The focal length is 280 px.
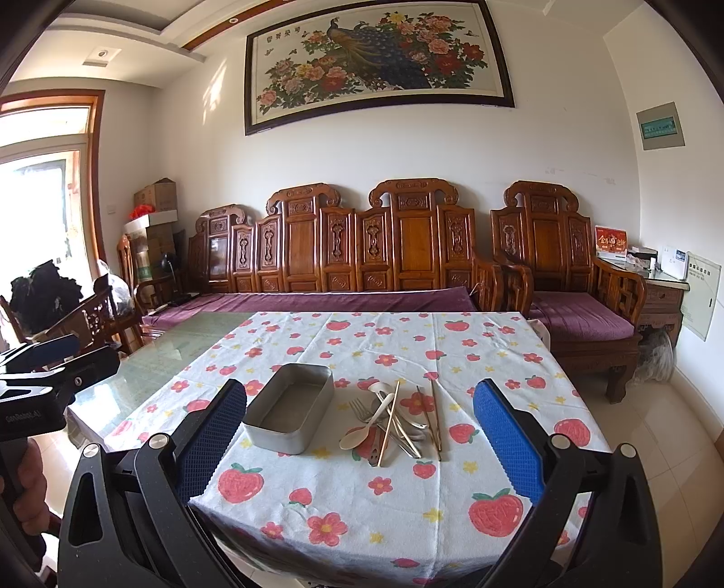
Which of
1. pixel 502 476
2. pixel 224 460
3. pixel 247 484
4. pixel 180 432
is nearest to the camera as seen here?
pixel 180 432

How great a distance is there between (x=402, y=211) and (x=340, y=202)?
0.397 m

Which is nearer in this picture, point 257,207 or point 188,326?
point 188,326

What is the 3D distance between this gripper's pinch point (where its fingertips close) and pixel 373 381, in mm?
493

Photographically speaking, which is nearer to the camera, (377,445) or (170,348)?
(377,445)

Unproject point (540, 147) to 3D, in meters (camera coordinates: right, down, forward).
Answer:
(1.102, -0.968, 1.242)

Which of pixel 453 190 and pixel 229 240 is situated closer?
pixel 453 190

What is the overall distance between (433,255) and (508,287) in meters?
0.506

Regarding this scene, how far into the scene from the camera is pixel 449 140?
1384mm

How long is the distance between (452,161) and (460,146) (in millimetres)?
117

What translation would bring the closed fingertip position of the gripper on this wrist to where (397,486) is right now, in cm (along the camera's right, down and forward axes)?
(5.2, 22.7, 21.3)

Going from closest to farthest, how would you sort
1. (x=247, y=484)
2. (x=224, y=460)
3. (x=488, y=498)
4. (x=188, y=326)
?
1. (x=488, y=498)
2. (x=247, y=484)
3. (x=224, y=460)
4. (x=188, y=326)

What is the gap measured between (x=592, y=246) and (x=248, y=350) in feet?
6.237

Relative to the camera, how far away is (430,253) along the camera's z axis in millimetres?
1528

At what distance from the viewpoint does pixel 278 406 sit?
53.6 centimetres

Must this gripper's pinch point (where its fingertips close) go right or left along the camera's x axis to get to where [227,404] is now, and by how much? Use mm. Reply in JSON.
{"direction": "left", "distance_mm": 52}

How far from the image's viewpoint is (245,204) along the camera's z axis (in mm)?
1799

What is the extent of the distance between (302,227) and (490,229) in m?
1.151

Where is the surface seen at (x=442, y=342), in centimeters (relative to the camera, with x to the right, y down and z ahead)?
(22.6, 10.3, 74.5)

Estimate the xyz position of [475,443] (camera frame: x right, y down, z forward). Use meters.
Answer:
(0.193, 0.231, 0.398)

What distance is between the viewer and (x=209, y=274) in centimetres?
191.8

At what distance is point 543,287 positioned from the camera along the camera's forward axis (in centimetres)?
137.4

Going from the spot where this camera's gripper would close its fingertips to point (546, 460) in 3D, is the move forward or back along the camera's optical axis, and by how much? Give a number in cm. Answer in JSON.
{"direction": "back", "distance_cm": 7.0}

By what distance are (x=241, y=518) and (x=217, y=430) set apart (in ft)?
1.135

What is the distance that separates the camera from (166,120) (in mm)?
1687

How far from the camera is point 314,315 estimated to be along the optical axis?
101.7 centimetres

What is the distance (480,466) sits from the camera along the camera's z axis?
0.350 m
